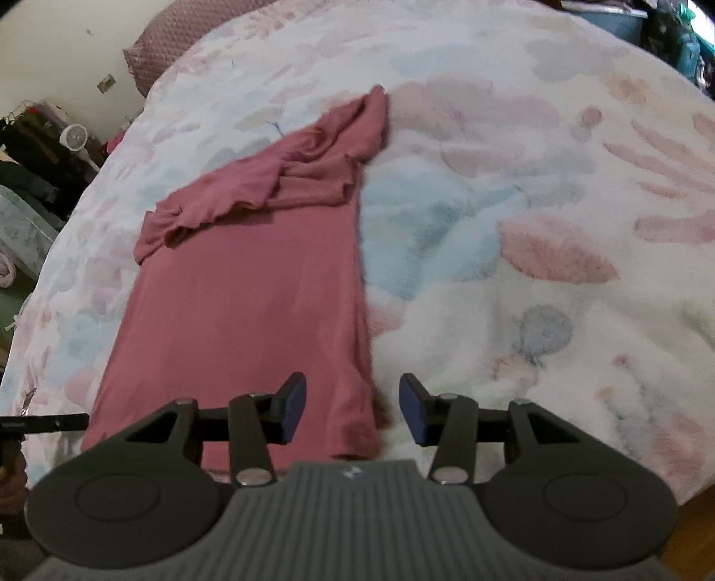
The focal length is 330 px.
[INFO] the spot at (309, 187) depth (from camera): 383mm
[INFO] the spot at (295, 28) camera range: 1046mm
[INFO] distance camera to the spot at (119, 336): 384mm
